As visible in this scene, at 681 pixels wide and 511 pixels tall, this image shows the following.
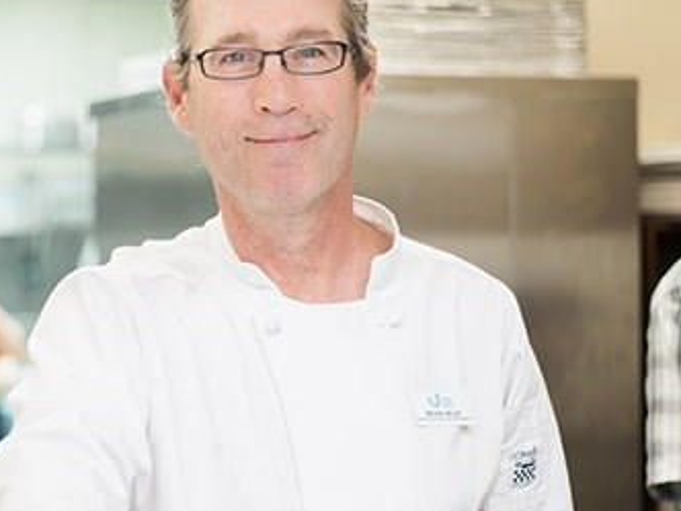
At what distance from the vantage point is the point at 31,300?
994cm

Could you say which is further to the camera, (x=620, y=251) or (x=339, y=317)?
(x=620, y=251)

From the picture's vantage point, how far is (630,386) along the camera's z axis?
3.75 m

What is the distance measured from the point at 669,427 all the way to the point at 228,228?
1.19 m

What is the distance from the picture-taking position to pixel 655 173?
3.88 metres

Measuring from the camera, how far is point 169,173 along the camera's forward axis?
378cm

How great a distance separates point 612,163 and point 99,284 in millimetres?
1853

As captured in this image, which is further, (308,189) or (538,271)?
(538,271)

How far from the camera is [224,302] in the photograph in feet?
7.12

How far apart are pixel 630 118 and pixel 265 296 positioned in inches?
69.7

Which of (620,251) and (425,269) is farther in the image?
(620,251)

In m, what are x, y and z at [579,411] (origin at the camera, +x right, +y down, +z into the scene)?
(0.48, 0.31, 3.72)

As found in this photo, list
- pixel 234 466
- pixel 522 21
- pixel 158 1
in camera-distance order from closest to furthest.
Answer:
1. pixel 234 466
2. pixel 522 21
3. pixel 158 1

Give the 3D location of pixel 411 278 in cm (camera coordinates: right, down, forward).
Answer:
(9, 3, 226)

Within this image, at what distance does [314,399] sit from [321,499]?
0.39 ft

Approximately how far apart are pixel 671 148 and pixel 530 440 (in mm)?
1754

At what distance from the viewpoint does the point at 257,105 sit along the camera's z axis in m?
2.09

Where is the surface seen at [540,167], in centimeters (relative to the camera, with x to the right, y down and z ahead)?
(40, -18, 374)

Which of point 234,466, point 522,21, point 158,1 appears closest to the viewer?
point 234,466

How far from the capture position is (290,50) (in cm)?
213

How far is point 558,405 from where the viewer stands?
3.72 metres

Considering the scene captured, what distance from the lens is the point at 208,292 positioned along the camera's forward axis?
2.18 meters

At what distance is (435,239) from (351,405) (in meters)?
1.54
